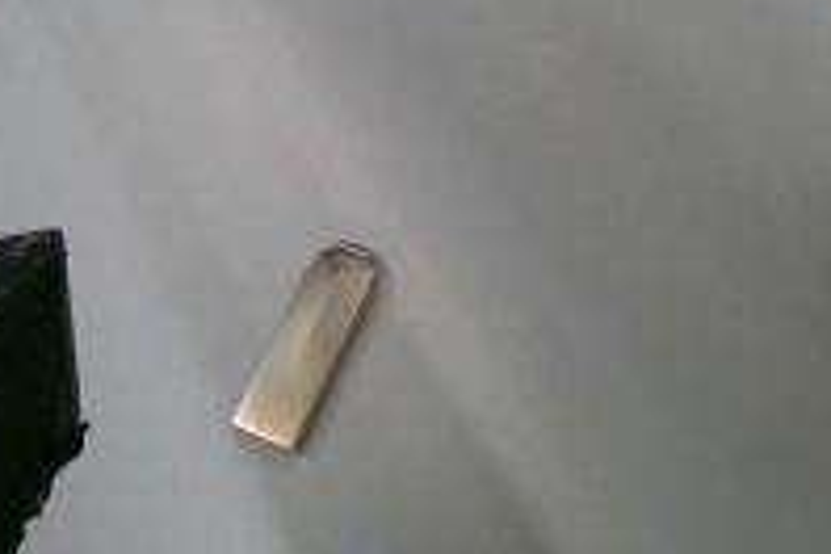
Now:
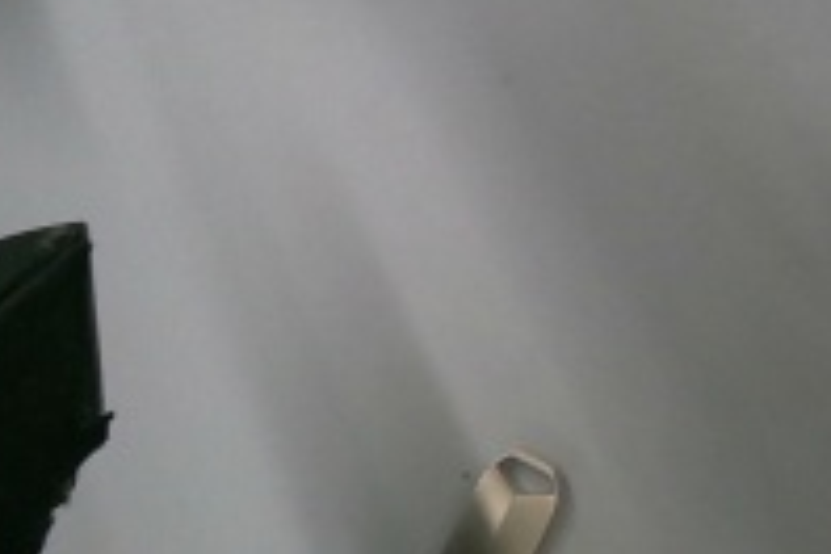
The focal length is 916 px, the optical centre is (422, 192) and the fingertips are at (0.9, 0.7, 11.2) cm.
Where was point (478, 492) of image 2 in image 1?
[309, 275]
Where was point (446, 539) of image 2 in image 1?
[284, 308]
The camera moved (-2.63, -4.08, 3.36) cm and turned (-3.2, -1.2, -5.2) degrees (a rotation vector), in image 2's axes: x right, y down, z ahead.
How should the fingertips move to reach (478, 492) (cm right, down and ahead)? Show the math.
In image 1: (309, 275)
Lens distortion: small
With the camera's turn undone = (309, 275) rotated by (3.2, 1.2, 5.2) degrees = (324, 214)
Disparity in y = 214 − 492 = -278 px
Pixels from centre = 214 − 192 = 22 px
Depth = (focal length × move down − pixels from centre × move ahead) ÷ disparity = (916 × (-4.08) − 22 × 3.36) ÷ (-278) = (-3737.28 − 73.92) ÷ (-278) = -3811.2 ÷ (-278) = 13.7 cm
Right of the camera = (x − centre x) × depth ÷ focal length = (478 − 422) × 13.7 ÷ 916 = 0.8 cm
Down from the camera = (y − centre y) × depth ÷ focal length = (492 − 192) × 13.7 ÷ 916 = 4.5 cm
Offset = (right, down, depth) − fingertips = (0.8, 4.5, 13.7) − (0.9, 0.7, 11.2) = (-0.1, 3.8, 2.5) cm
Between the fingers? no
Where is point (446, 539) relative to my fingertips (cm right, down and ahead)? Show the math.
In image 1: (284, 308)
Lens distortion: small
With the camera's turn undone = (284, 308) rotated by (3.2, 1.2, 5.2) degrees = (297, 244)
Disparity in y = 244 − 539 = -295 px
Pixels from centre = 244 − 192 = 52 px
Depth = (focal length × move down − pixels from centre × move ahead) ÷ disparity = (916 × (-4.08) − 52 × 3.36) ÷ (-295) = (-3737.28 − 174.72) ÷ (-295) = -3912 ÷ (-295) = 13.3 cm
Right of the camera = (x − centre x) × depth ÷ focal length = (446 − 422) × 13.3 ÷ 916 = 0.3 cm
Down from the camera = (y − centre y) × depth ÷ focal length = (539 − 192) × 13.3 ÷ 916 = 5.0 cm
Offset = (right, down, depth) − fingertips = (0.3, 5.0, 13.3) − (0.9, 0.7, 11.2) = (-0.6, 4.3, 2.1) cm
Between the fingers? no
